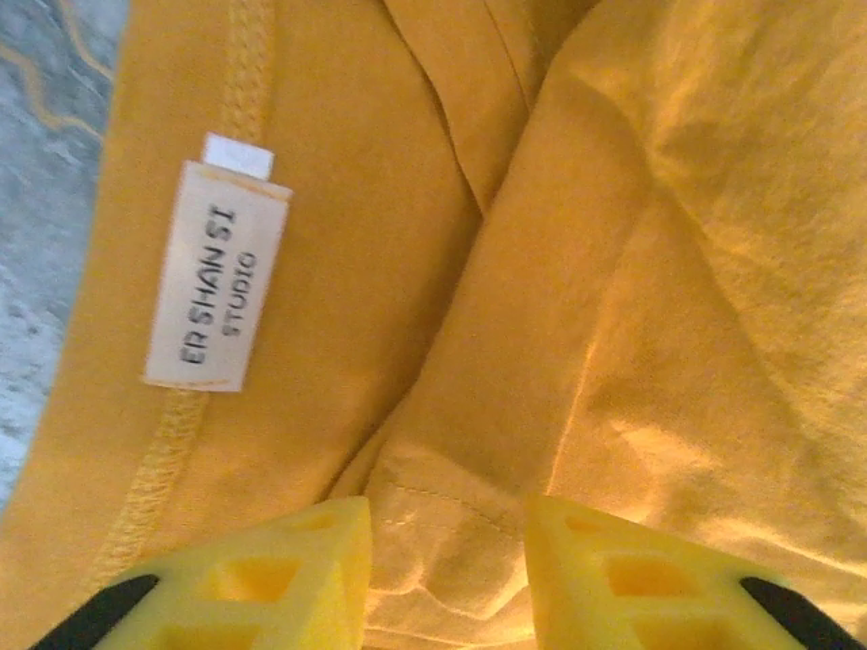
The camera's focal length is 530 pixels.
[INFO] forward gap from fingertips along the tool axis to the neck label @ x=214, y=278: 1.6 centimeters
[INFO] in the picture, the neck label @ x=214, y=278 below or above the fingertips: Above
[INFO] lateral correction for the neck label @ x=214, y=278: Left
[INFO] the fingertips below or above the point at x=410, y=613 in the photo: Above
